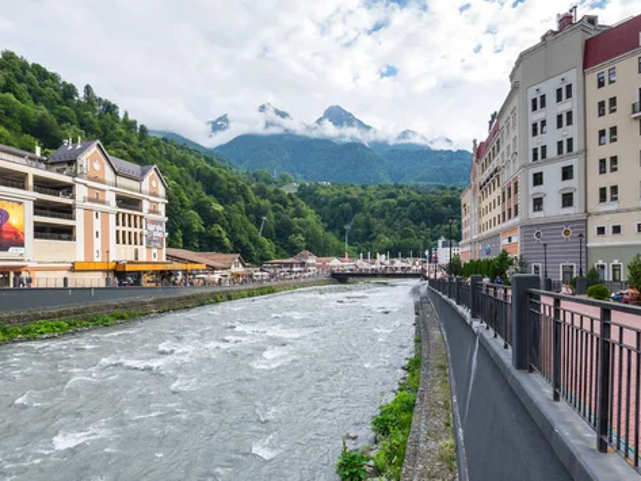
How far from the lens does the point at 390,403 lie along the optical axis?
12157mm

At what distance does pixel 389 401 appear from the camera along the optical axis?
13.1 metres

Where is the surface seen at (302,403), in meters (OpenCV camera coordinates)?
(-0.56, 4.88, 13.36)

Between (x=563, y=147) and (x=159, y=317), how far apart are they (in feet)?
115

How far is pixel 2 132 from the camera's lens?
209 ft

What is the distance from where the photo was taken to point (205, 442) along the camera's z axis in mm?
10664

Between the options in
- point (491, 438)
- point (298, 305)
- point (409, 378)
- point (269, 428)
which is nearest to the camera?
point (491, 438)

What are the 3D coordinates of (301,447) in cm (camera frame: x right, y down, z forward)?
(-46, 481, 1034)

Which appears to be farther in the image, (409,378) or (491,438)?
(409,378)

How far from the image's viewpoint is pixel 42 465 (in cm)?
936

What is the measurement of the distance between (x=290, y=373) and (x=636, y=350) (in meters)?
15.1

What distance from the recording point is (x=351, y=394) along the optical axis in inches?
557

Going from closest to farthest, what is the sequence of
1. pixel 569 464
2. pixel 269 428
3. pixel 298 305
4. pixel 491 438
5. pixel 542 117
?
pixel 569 464 < pixel 491 438 < pixel 269 428 < pixel 542 117 < pixel 298 305

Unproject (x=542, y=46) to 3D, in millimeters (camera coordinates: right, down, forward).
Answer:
(18097, -15863, 36625)

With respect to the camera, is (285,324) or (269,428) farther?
(285,324)

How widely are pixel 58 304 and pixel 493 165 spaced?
47285 mm

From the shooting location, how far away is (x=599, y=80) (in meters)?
33.5

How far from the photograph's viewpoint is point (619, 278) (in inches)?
1246

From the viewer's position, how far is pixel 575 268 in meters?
35.0

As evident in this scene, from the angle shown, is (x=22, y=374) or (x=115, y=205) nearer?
(x=22, y=374)

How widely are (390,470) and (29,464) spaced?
25.4 ft

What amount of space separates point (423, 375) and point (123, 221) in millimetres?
45900

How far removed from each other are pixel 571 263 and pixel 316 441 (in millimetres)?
31344
